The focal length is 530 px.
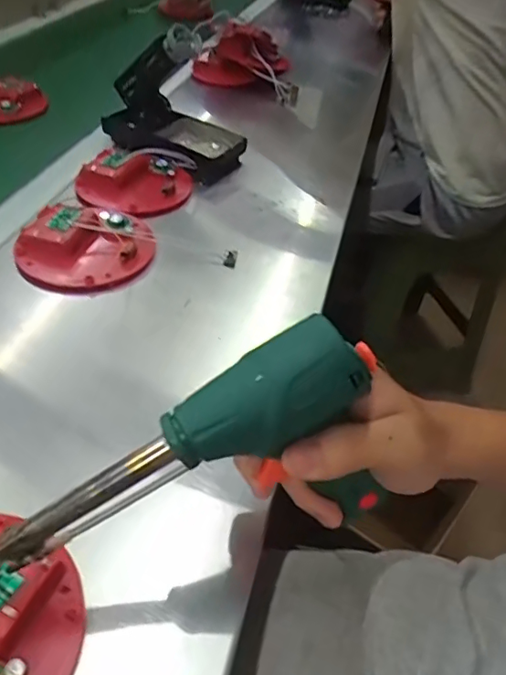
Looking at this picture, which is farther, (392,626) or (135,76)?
(135,76)

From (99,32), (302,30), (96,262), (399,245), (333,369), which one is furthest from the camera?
(302,30)

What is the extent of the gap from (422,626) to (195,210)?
0.467 meters

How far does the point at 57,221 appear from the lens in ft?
1.606

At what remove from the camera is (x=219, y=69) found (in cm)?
90.4

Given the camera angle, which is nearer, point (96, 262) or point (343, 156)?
point (96, 262)

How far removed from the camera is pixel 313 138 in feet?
2.950

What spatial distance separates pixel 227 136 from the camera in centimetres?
67.2

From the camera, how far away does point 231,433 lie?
0.223m

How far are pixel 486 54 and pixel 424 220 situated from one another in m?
0.288

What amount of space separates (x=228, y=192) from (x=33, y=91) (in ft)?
1.124

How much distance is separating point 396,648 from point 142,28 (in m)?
1.346

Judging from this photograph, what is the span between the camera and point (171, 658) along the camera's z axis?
17.37 inches

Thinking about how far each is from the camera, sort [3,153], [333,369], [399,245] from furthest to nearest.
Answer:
[399,245]
[3,153]
[333,369]

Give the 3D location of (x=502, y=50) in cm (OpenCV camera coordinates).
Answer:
(39.5, -45.2, 83.8)

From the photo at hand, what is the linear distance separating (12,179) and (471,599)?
0.739 m

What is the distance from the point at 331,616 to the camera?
1.174 ft

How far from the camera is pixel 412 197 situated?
3.342ft

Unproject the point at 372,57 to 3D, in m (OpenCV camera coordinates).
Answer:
(0.330, -0.776, 1.471)

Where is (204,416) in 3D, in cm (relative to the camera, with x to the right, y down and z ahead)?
(-2.0, 3.3, 22.0)

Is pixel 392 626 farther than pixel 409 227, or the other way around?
pixel 409 227

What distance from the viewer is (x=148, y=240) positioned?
499 mm

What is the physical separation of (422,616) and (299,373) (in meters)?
0.254
